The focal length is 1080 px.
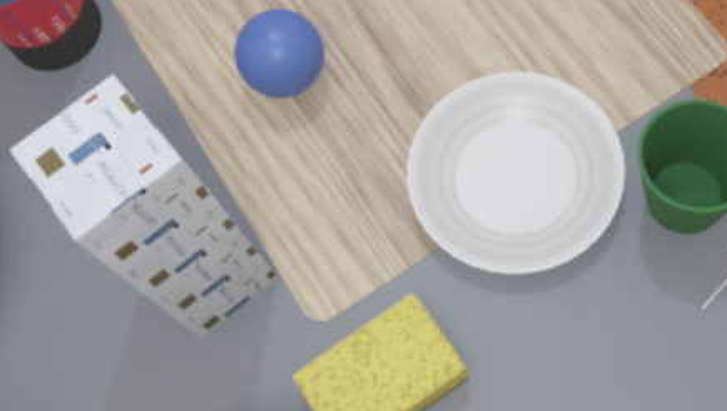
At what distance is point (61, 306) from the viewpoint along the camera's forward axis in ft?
2.623

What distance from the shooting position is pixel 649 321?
0.727 meters

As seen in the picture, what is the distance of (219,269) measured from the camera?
2.323 feet

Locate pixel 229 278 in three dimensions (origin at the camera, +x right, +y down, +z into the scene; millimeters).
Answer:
(-88, 48, 728)

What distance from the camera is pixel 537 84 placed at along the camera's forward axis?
0.781 metres

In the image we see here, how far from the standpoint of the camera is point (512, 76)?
2.571 ft

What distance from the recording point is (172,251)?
0.647 meters

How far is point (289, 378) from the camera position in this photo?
754mm

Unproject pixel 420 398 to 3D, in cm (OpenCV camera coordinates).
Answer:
(3.7, 12.4, 69.9)

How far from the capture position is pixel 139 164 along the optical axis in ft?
1.896
